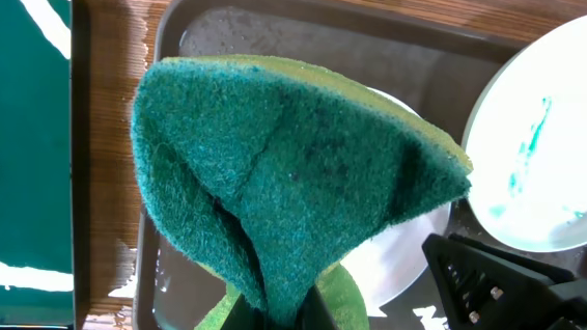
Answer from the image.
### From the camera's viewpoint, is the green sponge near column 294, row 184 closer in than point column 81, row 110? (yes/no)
yes

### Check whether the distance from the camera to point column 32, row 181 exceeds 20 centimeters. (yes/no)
yes

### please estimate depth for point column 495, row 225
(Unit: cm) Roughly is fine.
About 28 centimeters.

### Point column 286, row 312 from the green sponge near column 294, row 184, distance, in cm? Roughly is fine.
About 3 centimeters.

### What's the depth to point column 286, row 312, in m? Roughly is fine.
0.08 meters.

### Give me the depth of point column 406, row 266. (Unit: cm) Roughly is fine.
It's 29 centimeters away.

